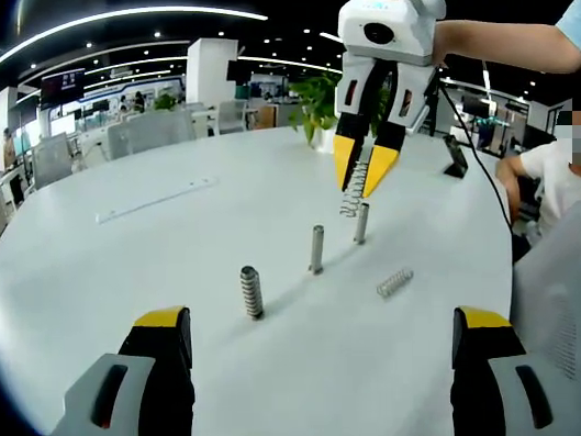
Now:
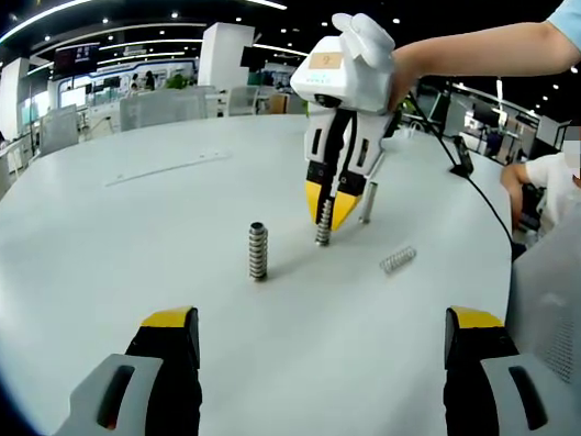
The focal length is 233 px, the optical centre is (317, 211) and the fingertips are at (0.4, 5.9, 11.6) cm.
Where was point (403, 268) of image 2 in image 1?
[400, 290]
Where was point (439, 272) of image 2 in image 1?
[438, 287]
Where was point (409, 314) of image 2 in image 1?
[408, 338]
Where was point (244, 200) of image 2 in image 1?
[238, 231]
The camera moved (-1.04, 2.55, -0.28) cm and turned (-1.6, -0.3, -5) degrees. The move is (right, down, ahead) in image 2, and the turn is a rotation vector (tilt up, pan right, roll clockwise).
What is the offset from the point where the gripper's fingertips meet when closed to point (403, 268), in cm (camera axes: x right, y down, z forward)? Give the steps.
Match in image 1: (400, 290)
Lens distortion: too large to triangulate
Estimated depth ≈ 24.8 cm
Right of the camera ≈ 9.8 cm
Down from the camera ≈ 6.5 cm
From the fingertips = (right, down, depth) − fingertips = (9.8, 6.5, 24.8) − (0.4, 5.9, 11.6) = (9.4, 0.6, 13.2) cm
Would closing now pinch that exact spot? no
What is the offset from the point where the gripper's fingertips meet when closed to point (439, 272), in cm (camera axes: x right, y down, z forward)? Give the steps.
Match in image 1: (438, 287)
Lens distortion: too large to triangulate
Estimated depth ≈ 24.6 cm
Right of the camera ≈ 14.7 cm
Down from the camera ≈ 7.4 cm
From the fingertips = (right, down, depth) − fingertips = (14.7, 7.4, 24.6) − (0.4, 5.9, 11.6) = (14.3, 1.5, 13.0) cm
Would closing now pinch that exact spot? no
